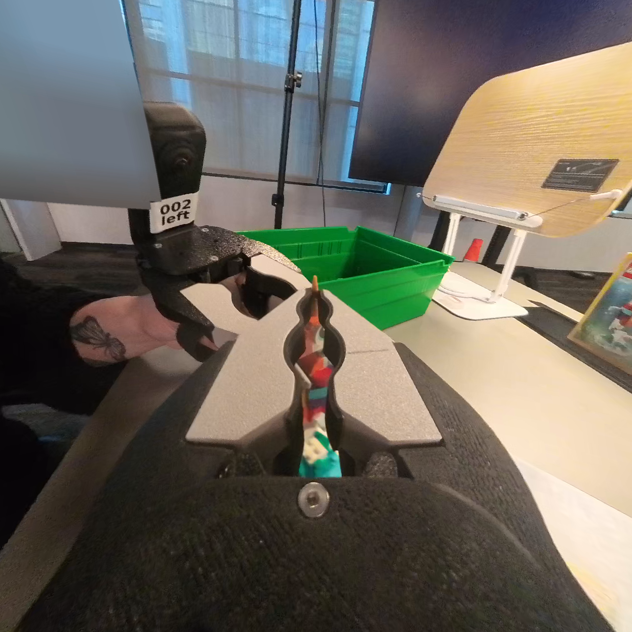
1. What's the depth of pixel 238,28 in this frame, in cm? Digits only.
205.9
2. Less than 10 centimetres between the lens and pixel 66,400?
no
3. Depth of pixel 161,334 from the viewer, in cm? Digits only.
21.7
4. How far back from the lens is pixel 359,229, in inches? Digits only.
20.9
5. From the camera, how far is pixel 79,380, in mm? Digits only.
255
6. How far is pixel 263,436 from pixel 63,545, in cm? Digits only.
18.4
